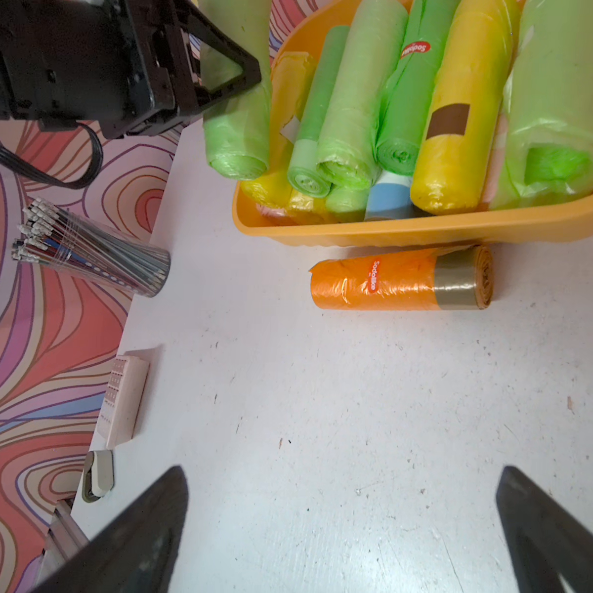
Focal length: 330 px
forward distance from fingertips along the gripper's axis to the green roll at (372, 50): 26.1 centimeters.
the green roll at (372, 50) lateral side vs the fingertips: Right.
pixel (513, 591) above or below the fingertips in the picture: Below.
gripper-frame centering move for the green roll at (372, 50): 2.3 centimeters to the right / 13.4 centimeters up.
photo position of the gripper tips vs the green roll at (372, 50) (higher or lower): Lower.
